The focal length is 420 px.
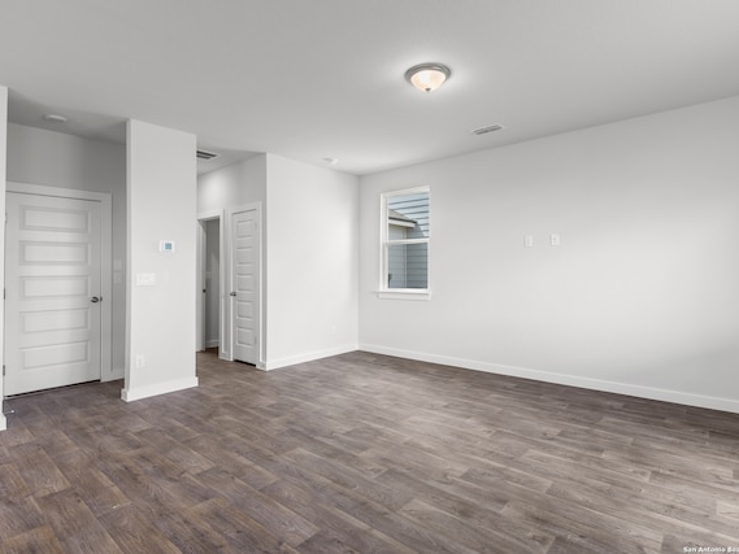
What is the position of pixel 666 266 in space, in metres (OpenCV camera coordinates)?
(2.81, -0.10, 3.89)

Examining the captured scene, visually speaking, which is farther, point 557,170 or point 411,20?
point 557,170

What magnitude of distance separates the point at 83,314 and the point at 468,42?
4.72m

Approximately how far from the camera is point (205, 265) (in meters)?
7.01

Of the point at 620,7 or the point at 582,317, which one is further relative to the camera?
the point at 582,317

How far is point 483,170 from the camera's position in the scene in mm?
5182

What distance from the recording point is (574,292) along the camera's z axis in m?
4.46

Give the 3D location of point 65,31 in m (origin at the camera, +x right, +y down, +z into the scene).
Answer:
(-1.89, -1.53, 2.66)

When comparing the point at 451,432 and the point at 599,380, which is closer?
the point at 451,432

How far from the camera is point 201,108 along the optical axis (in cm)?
389

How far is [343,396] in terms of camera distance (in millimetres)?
4179

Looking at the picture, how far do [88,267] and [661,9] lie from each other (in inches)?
219

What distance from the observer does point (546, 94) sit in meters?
3.53

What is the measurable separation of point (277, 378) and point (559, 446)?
3.12 metres

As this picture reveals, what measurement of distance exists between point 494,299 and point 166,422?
3689 mm

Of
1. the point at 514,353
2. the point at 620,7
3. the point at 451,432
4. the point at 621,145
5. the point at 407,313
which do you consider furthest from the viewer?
the point at 407,313

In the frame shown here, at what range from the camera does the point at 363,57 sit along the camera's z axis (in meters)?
2.94

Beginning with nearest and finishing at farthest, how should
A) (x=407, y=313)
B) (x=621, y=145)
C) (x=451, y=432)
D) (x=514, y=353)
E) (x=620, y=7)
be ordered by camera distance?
(x=620, y=7) → (x=451, y=432) → (x=621, y=145) → (x=514, y=353) → (x=407, y=313)

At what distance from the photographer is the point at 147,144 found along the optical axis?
4.28 metres

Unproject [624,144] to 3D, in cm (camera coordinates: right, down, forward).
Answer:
(254, -132, 412)

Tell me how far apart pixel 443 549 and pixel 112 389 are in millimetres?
4036

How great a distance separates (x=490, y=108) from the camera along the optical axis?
3851mm

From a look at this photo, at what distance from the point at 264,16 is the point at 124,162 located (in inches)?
136
